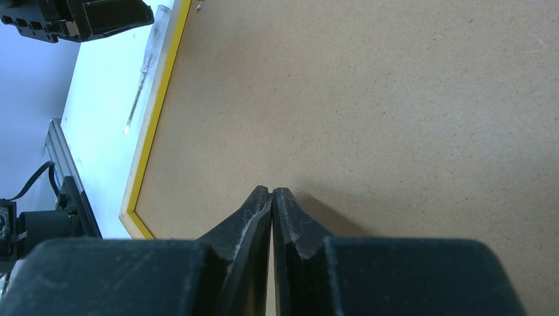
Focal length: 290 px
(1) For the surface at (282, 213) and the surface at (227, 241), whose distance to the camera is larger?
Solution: The surface at (282, 213).
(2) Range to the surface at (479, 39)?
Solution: About 115mm.
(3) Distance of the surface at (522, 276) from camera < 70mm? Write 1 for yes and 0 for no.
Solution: 0
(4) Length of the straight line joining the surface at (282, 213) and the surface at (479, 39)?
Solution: About 106mm.
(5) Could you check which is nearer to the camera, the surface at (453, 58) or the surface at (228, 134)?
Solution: The surface at (453, 58).
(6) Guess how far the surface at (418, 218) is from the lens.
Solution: About 124mm.
